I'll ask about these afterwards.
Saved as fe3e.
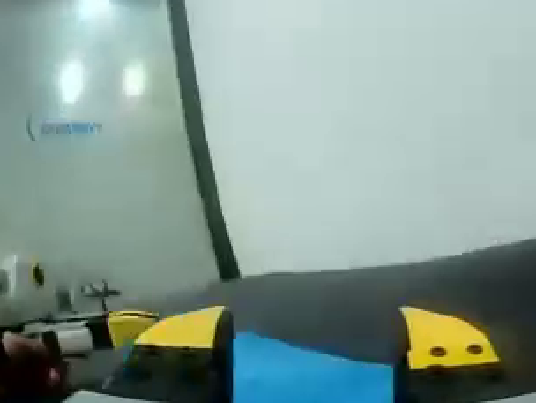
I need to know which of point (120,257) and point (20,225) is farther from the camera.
point (120,257)
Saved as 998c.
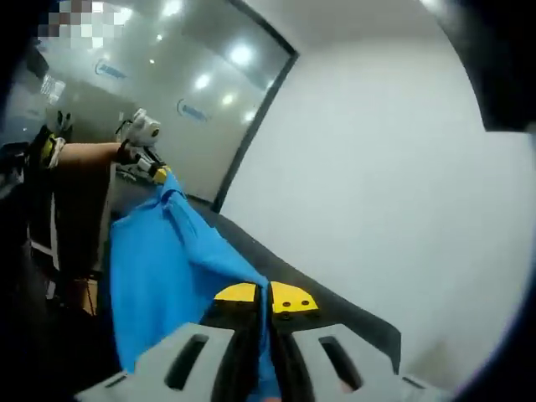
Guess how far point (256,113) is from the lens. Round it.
122 centimeters
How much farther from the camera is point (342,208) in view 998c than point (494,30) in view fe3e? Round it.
22 centimeters
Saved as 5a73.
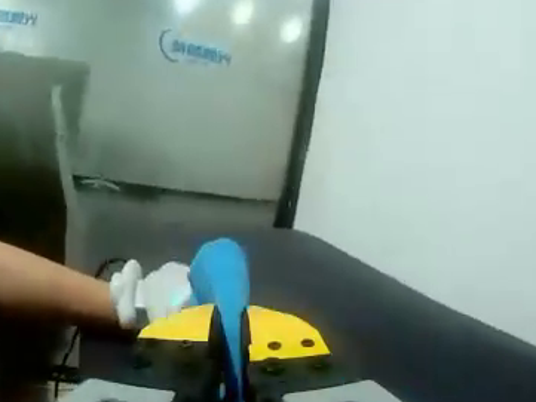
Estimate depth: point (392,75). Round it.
79 centimeters
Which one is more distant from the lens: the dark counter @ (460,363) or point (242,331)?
the dark counter @ (460,363)
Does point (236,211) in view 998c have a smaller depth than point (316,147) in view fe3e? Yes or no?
no
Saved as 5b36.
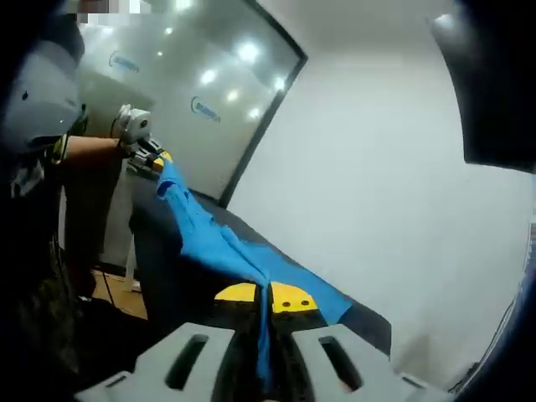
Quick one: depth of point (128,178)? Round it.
83 centimeters
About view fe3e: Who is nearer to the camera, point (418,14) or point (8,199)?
point (418,14)
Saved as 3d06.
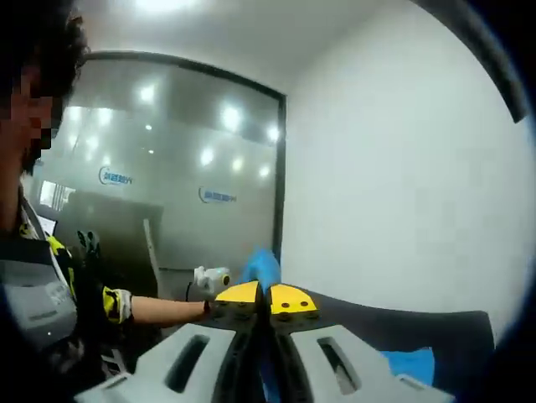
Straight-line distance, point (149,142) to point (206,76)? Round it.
72 centimeters
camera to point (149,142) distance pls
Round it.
85 centimeters
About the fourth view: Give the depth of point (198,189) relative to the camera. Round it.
117 centimeters
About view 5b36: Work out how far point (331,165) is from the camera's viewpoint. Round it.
85 centimeters
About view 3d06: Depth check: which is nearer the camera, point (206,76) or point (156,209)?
point (156,209)
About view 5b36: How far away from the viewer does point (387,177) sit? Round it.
65 centimeters
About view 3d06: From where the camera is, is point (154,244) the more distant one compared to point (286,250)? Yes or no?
no
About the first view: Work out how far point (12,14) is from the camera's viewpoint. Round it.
91 centimeters
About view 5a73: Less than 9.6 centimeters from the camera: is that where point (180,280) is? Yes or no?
no
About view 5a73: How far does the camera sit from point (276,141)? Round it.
112 centimeters
